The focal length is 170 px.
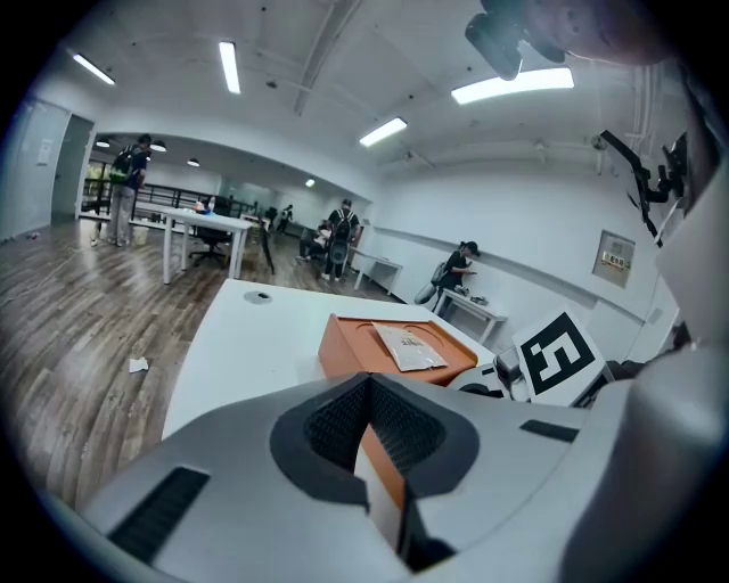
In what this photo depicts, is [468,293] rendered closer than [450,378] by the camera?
No

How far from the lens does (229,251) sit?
2688 millimetres

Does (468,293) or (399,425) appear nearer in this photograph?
(399,425)

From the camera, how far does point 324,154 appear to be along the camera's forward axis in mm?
3434

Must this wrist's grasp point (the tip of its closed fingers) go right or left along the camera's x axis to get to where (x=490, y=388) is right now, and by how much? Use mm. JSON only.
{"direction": "right", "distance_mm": 123}

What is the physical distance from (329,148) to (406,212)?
96.16 inches

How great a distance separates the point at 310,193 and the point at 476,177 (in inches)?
185.01

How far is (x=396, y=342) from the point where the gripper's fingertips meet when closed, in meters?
0.138

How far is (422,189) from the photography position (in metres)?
3.395

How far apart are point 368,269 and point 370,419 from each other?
15.497 ft

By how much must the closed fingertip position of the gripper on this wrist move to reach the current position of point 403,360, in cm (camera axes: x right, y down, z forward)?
(3.8, 3.6, 9.7)

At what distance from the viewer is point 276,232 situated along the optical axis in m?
5.219

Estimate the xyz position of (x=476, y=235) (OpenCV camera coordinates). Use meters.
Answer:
(1.750, -0.878, 2.423)

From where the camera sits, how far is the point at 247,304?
322 millimetres

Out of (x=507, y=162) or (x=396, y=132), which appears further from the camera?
(x=396, y=132)

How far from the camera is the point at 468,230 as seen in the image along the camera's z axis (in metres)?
2.537

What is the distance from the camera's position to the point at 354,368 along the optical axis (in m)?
0.177

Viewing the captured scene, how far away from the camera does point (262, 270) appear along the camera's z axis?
254.6cm

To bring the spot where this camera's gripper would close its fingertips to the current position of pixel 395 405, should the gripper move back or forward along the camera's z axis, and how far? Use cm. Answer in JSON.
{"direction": "back", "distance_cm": 3.1}

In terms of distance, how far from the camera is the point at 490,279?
223.5 cm

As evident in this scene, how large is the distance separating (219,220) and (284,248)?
3.436m

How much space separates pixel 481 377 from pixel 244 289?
1.598ft

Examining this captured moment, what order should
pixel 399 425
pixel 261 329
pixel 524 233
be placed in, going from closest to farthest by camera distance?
pixel 399 425 → pixel 261 329 → pixel 524 233

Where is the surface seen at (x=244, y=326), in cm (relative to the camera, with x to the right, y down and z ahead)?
(-21.4, 6.4, 26.1)

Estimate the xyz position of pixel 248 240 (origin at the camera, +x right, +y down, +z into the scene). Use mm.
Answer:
(-3170, -1320, 4010)

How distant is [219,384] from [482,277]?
293.0 centimetres

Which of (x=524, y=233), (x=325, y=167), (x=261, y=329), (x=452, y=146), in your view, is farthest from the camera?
(x=325, y=167)
